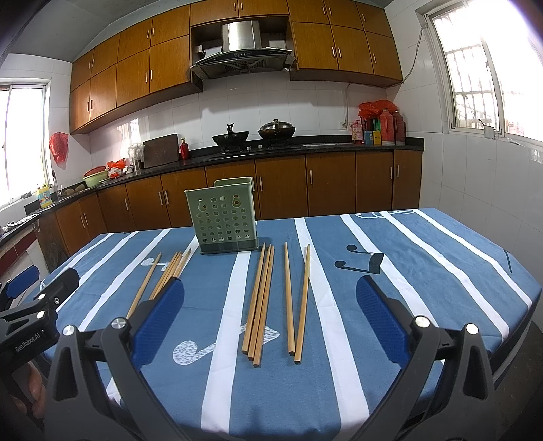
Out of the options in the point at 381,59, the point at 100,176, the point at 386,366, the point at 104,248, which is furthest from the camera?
the point at 100,176

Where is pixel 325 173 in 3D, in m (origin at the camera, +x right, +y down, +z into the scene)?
(0.427, -0.371, 1.542)

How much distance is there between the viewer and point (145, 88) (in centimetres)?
133.7

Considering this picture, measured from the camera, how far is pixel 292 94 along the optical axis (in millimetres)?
1802

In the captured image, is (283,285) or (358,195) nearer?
(283,285)

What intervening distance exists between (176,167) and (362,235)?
56.60 inches

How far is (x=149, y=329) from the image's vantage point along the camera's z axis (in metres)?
0.070

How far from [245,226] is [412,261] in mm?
338

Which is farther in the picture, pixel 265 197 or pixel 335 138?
pixel 335 138

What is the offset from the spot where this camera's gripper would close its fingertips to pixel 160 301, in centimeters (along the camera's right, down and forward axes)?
(-5.5, 0.3, -4.3)

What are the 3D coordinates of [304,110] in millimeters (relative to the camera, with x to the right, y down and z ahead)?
(338, -1112, 1867)

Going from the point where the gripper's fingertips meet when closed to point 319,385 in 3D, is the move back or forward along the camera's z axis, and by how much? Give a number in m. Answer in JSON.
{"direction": "forward", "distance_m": 0.027}

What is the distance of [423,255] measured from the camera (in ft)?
1.092

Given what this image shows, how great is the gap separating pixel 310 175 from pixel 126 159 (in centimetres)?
194.1

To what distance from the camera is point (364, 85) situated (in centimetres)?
176.7

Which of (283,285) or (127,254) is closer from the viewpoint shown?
(283,285)

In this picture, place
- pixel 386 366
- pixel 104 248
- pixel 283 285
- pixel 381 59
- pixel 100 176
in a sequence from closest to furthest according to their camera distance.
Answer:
pixel 386 366, pixel 283 285, pixel 104 248, pixel 381 59, pixel 100 176

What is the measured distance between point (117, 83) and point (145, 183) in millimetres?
1137

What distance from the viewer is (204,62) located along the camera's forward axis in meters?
1.270

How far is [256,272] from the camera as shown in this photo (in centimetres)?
35.7

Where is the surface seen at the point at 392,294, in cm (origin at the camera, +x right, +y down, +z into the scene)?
(18.2, 10.9, 26.0)

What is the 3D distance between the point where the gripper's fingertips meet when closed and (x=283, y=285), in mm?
202

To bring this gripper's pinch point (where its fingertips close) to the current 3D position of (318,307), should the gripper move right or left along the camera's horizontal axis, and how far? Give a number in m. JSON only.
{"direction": "right", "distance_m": 0.064}

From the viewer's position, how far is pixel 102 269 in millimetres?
379

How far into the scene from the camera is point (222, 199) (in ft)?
1.281

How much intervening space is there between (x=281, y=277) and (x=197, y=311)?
0.147 meters

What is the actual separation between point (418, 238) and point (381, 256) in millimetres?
144
